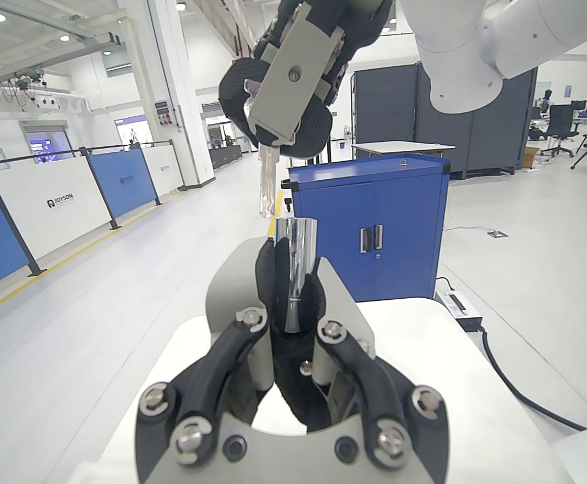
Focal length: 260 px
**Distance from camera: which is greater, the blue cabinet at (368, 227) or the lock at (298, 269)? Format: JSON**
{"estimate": "blue cabinet"}

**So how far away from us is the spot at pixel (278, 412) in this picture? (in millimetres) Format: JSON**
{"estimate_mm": 371}

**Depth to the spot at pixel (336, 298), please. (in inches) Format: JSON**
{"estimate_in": 3.9}

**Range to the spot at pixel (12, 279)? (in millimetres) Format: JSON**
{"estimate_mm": 2441}

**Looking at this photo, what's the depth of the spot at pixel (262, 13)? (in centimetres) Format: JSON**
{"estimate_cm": 603.9}

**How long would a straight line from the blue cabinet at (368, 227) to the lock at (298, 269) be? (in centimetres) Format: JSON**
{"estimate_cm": 103.0}

